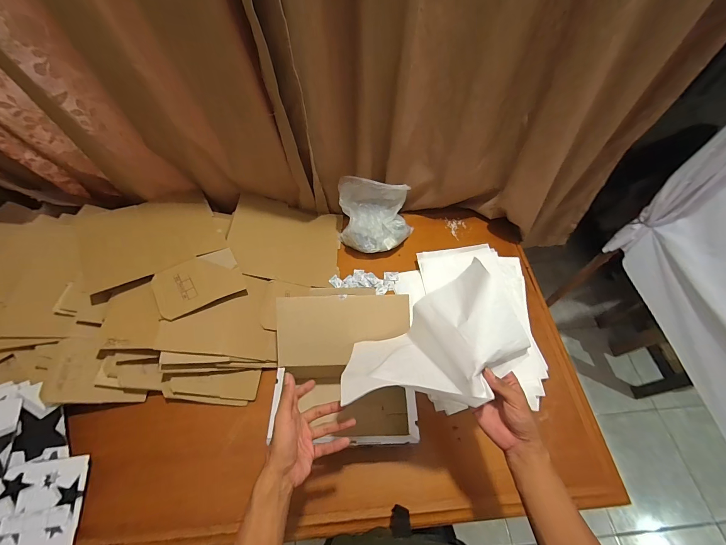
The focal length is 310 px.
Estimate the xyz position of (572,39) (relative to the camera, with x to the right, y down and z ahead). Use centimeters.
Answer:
(35.8, -39.9, 52.8)

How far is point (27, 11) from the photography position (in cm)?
50.9

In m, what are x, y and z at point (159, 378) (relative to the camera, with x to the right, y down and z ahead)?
(-0.459, 0.240, 0.696)

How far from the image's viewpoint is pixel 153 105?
64.0 cm

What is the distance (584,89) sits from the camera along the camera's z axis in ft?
1.81

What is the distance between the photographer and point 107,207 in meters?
0.88

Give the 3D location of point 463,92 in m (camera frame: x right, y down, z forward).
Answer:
(0.208, -0.370, 0.635)

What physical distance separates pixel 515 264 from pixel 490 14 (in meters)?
0.58

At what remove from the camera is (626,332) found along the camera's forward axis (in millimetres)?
1478

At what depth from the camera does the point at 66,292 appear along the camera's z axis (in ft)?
2.37

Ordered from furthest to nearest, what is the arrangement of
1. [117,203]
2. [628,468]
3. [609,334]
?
[609,334] → [628,468] → [117,203]

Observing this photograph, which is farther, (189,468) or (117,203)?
(117,203)

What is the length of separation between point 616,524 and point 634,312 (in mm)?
878

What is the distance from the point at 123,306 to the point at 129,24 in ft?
1.83

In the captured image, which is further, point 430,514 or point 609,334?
point 609,334

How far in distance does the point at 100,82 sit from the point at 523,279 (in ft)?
3.53

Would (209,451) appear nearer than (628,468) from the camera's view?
Yes

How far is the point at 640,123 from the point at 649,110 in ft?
0.10

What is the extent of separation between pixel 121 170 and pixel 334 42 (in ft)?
2.04

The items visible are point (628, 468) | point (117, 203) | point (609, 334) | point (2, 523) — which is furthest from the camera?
point (609, 334)

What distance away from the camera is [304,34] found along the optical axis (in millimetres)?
544

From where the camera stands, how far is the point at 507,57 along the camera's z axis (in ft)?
1.86

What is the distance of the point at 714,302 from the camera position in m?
0.73
